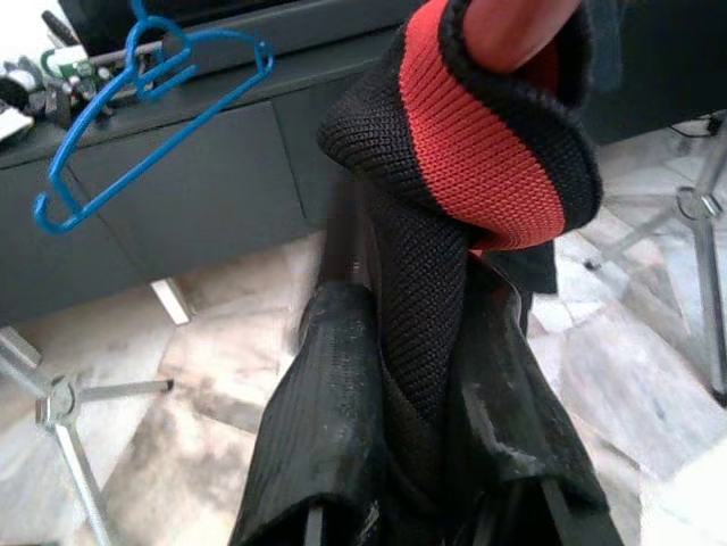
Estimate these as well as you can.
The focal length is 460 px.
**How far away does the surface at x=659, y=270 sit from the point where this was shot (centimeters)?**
Roughly 107.8 centimeters.

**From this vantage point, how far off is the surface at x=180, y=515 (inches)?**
Roughly 32.6 inches.

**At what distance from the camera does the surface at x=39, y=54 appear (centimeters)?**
Roughly 100.1 centimeters.

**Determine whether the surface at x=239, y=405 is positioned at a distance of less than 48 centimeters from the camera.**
No.

